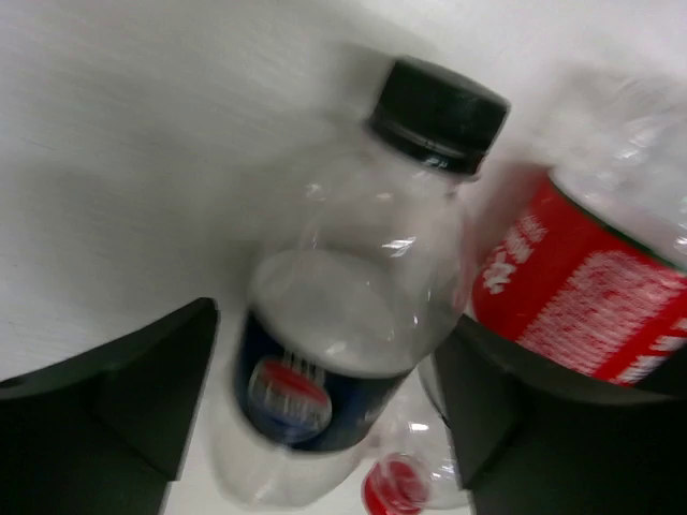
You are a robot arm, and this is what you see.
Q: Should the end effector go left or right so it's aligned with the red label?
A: right
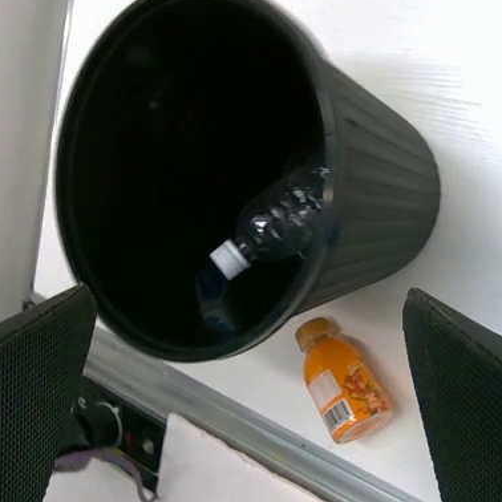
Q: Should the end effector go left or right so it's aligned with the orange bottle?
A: right
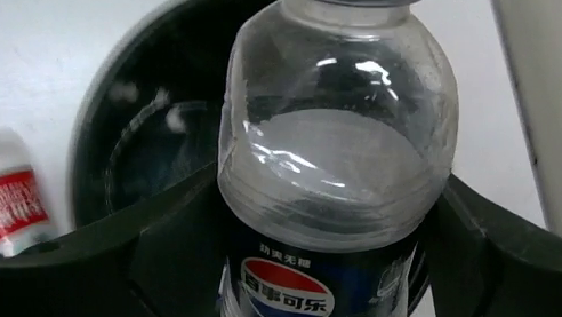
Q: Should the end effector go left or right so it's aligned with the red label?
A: left
